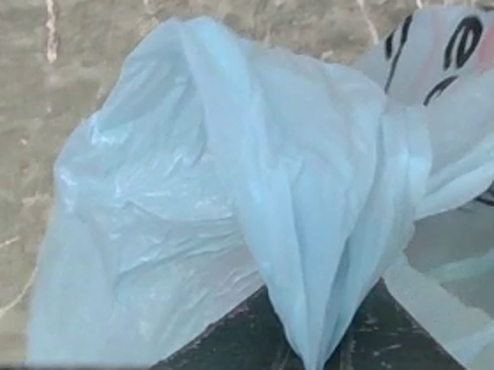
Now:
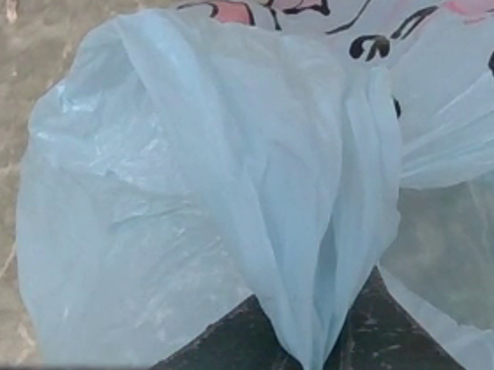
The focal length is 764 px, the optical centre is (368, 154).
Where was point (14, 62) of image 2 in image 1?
[50, 98]
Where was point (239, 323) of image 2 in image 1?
on the gripper
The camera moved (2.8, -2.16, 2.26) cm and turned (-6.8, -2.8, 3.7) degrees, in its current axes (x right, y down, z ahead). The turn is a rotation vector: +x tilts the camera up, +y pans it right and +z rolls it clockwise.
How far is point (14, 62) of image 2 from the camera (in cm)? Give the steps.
Same point in image 1: (50, 98)
Lens distortion: small
With the camera's turn undone = (50, 98) rotated by (6.8, 2.8, -3.7) degrees = (83, 27)
Shift in x = 83 - 14 = 69 px
Pixels from centre = 83 - 368 = -285 px
Depth = (focal length · move right - pixels from centre · move ahead) / shift = (764 · 2.8 - (-285) · 2.26) / 69 = (2139.2 - (-644.1)) / 69 = 2783.3 / 69 = 40.3 cm
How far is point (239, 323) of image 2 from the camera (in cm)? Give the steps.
Same point in image 1: it moves with the camera, so can't triangulate
Depth ≈ 9.5 cm
